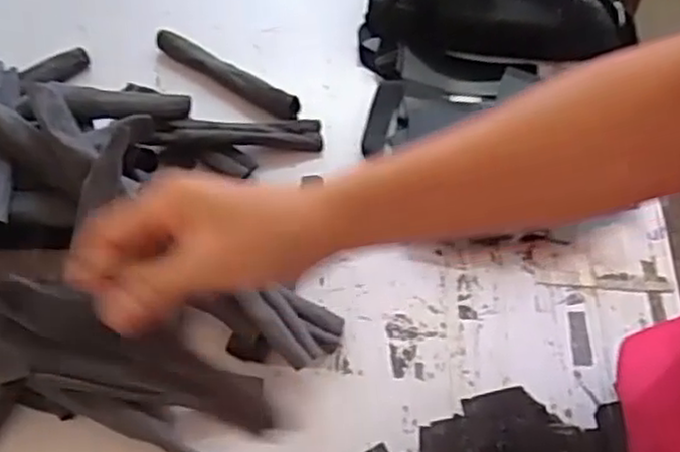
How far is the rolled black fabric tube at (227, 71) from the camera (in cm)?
79.5
